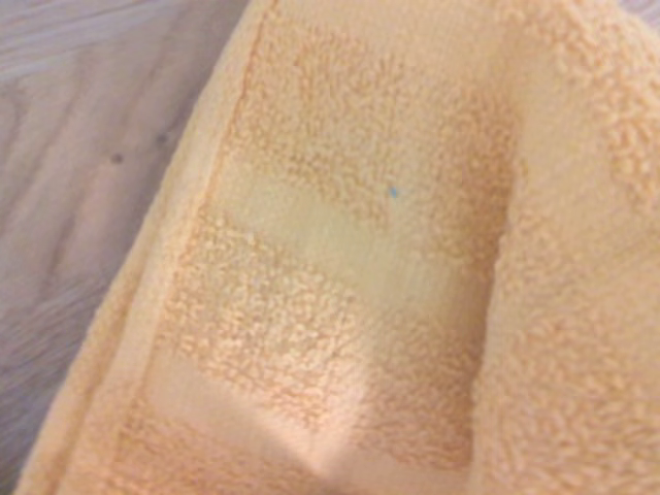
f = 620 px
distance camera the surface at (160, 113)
Its depth is about 156mm.

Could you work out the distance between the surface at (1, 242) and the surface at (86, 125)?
My estimate is 35mm.

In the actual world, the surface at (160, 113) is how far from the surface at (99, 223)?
31mm

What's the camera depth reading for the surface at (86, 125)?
154mm.

